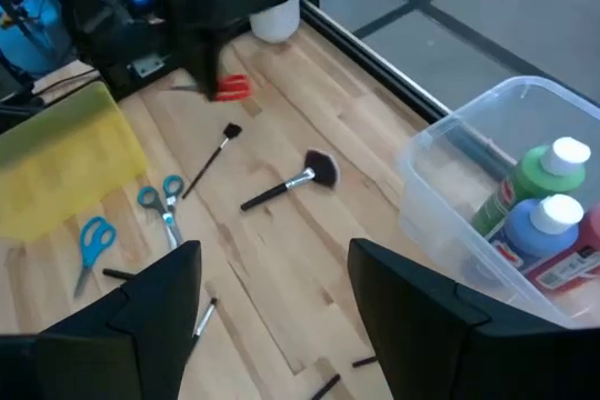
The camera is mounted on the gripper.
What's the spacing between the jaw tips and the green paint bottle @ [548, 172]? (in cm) 34.1 cm away.
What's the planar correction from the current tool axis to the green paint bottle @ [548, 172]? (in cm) The gripper should go 26.1 cm right and 3.6 cm down.
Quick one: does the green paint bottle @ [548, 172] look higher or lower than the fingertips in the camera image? The green paint bottle @ [548, 172] is higher in the camera image.
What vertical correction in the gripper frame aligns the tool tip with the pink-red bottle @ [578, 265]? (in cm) The TCP, moving up or down in the gripper's frame to center on the pink-red bottle @ [578, 265], needs to go 12.0 cm down.
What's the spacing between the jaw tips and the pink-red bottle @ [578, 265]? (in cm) 37.6 cm away.
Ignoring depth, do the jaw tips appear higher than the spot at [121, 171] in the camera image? No.
